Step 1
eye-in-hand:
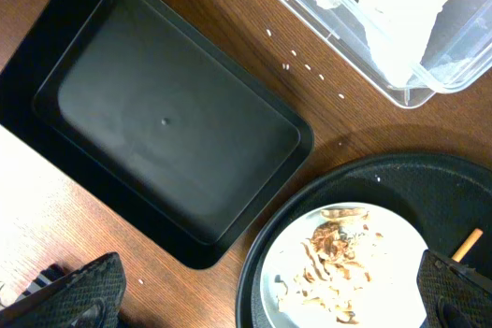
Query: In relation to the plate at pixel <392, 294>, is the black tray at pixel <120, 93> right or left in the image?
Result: Left.
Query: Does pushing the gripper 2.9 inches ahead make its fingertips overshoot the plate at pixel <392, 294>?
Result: No.
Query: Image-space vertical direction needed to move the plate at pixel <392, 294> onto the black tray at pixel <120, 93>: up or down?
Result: Up.
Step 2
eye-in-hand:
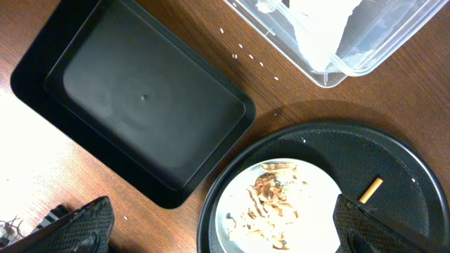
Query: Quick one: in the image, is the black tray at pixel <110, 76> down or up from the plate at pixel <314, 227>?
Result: Up.
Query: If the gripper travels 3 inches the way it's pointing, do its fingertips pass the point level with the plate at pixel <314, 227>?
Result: No.
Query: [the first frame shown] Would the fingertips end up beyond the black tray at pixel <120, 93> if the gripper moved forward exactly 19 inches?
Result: Yes.
